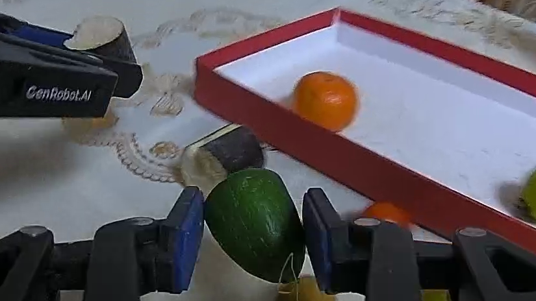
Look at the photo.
* **the green round fruit at (x=249, y=213) len (cm):** 3.3
* **gripper opening for the green round fruit at (x=249, y=213) (cm):** 2.2
